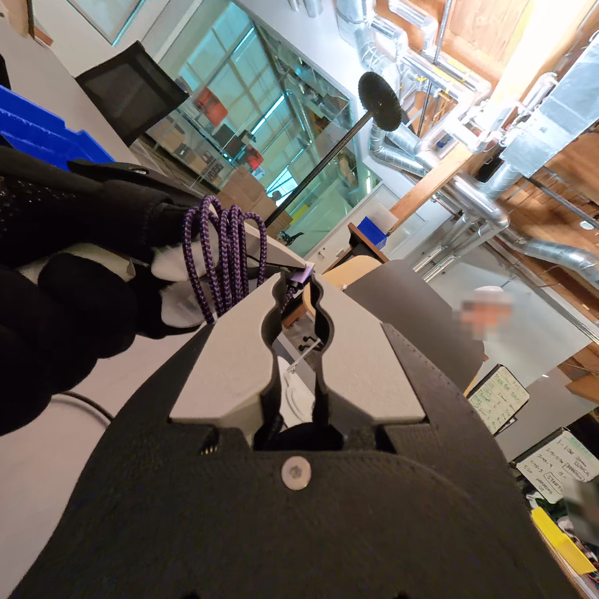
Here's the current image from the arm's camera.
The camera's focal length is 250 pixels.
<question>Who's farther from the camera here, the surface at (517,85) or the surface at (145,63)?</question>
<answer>surface at (517,85)</answer>
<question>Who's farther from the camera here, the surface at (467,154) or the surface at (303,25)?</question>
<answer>surface at (303,25)</answer>
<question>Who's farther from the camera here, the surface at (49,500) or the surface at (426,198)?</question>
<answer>surface at (426,198)</answer>
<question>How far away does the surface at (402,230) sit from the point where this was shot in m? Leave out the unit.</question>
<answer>4.04</answer>
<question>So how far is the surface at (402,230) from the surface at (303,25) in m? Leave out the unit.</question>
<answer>2.97</answer>
